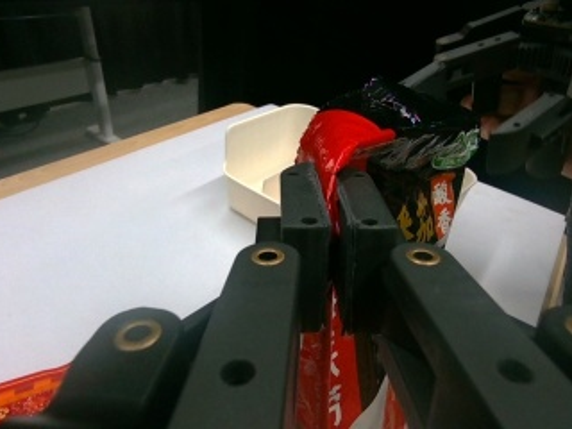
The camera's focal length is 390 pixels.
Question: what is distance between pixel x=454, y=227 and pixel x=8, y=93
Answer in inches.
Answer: ~69.2 inches

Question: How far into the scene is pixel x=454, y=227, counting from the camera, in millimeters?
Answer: ~460 millimeters

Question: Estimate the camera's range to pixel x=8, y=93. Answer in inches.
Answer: ~60.7 inches

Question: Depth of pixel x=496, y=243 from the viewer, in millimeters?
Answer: ~441 millimeters

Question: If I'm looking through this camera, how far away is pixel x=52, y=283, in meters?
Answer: ~0.338 meters

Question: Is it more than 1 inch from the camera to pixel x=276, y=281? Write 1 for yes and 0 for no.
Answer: 1

